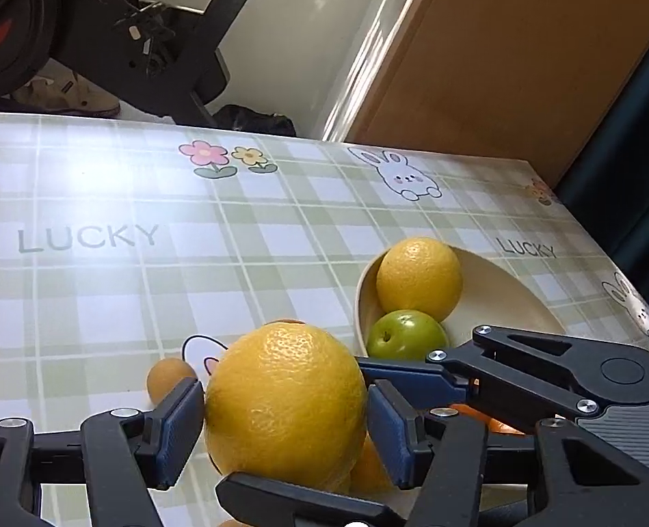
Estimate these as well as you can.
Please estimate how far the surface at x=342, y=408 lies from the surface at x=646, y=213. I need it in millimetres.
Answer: 670 mm
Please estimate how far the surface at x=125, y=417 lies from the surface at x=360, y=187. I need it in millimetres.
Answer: 375 mm
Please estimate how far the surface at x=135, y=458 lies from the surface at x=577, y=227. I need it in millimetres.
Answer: 638 mm
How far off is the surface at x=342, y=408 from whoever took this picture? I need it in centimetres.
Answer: 14.2 cm
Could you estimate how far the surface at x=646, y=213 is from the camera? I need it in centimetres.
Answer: 62.1 cm
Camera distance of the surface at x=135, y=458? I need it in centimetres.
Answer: 8.2 cm
